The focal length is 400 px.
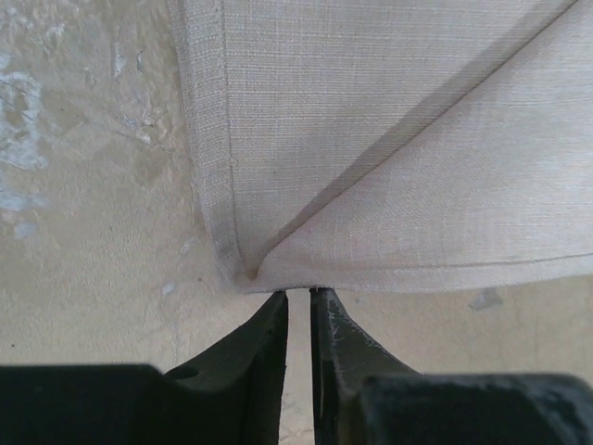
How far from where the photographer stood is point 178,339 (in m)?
0.177

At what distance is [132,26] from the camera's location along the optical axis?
11.8 centimetres

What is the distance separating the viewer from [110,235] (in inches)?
5.88

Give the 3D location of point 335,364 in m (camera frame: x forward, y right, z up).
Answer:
(0.079, 0.008, -0.029)

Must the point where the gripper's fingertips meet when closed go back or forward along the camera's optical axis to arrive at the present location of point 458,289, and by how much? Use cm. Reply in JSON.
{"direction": "forward", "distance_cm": 2.3}

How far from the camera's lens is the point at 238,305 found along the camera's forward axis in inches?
6.77

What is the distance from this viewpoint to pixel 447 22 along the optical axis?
0.413 ft

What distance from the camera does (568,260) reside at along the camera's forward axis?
0.167 metres

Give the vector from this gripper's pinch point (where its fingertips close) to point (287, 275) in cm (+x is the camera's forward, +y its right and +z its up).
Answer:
(1.2, -0.7, 0.5)

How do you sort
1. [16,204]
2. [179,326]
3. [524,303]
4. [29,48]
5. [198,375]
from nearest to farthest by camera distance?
[198,375]
[29,48]
[16,204]
[179,326]
[524,303]

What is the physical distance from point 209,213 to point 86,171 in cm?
4.2

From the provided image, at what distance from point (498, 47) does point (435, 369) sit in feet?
0.529

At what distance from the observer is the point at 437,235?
15.5 centimetres

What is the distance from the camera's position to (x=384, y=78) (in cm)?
13.2

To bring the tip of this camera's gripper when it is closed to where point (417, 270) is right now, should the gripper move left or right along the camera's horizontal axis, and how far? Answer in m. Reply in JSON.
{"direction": "right", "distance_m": 0.047}

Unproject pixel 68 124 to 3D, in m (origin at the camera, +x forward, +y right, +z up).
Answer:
(0.129, -0.071, 0.030)

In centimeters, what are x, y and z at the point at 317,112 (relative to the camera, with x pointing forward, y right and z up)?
(13.4, 0.7, 3.7)

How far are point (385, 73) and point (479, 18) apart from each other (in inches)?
1.39

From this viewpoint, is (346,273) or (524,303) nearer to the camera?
(346,273)

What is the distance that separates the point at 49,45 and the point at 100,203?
0.164 feet

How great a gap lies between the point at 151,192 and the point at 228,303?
0.187 feet

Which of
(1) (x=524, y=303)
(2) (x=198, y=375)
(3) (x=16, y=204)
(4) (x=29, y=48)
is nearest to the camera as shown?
(2) (x=198, y=375)

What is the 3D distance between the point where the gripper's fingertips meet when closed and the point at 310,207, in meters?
0.032

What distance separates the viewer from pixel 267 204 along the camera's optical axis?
0.487ft

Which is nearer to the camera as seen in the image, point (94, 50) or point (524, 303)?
point (94, 50)

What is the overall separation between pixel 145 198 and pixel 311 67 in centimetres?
7.3

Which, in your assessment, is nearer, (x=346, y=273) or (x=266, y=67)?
(x=266, y=67)
